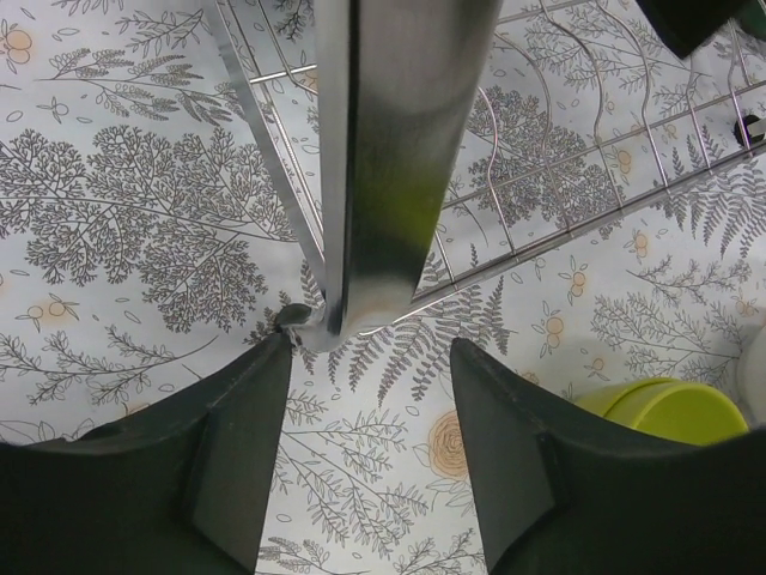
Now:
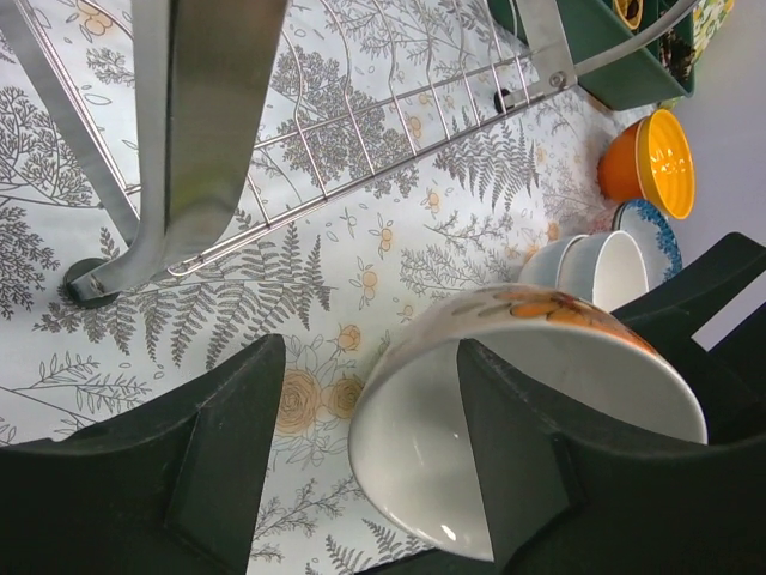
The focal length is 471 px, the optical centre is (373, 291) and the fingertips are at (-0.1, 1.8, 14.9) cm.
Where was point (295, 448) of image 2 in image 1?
[455, 492]
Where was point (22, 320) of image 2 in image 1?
[236, 334]
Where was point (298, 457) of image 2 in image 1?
[459, 502]
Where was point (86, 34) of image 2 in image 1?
[309, 95]
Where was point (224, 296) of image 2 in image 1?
[401, 330]
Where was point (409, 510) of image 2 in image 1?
out of view
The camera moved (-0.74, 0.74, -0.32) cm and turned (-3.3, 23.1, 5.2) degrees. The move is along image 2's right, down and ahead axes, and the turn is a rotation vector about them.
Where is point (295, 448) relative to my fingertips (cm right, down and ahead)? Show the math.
Match in image 1: (455, 492)
Lens distortion: small, but the point shifts too little to triangulate reliably
Depth by eye ≈ 28.5 cm
Right of the camera = (x - centre x) * depth / focal length = (295 - 373) * 28.5 / 471 = -4.7 cm
Down from the camera = (y - centre y) * depth / focal length = (448 - 291) * 28.5 / 471 = 9.5 cm
From the fingertips = (right, down, depth) - fingertips = (-4.7, 9.5, 28.5) - (-0.1, 1.8, 14.9) = (-4.6, 7.7, 13.6) cm
Between the fingers? no
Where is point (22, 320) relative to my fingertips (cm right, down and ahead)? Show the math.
Match in image 1: (236, 334)
Lens distortion: small, but the point shifts too little to triangulate reliably
Depth by eye ≈ 20.2 cm
Right of the camera ≈ -15.3 cm
Down from the camera ≈ 1.2 cm
From the fingertips = (right, down, depth) - fingertips = (-15.3, 1.2, 20.2) - (-0.1, 1.8, 14.9) = (-15.2, -0.6, 5.3) cm
Between the fingers? no
